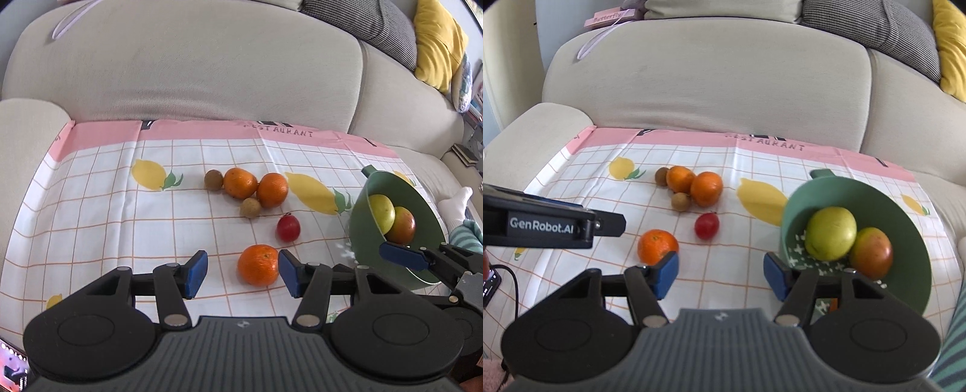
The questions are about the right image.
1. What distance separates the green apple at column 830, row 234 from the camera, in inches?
9.1 inches.
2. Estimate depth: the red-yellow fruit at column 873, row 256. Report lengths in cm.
21.6 centimetres.
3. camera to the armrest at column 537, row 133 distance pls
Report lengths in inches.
16.7 inches.
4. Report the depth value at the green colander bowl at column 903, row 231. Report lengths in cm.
22.3 centimetres.
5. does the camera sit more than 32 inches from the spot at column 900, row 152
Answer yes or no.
No.
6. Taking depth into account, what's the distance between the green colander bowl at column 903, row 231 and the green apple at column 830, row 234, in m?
0.116 metres.
